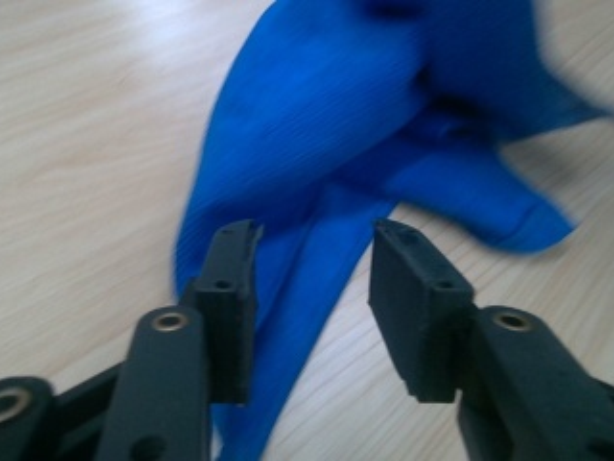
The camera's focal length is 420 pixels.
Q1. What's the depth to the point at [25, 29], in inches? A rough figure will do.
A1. 11

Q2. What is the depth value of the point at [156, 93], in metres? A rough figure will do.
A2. 0.25

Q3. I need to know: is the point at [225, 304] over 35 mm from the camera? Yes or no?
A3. yes

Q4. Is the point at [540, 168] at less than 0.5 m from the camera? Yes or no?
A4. yes

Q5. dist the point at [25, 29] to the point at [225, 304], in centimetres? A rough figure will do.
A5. 33

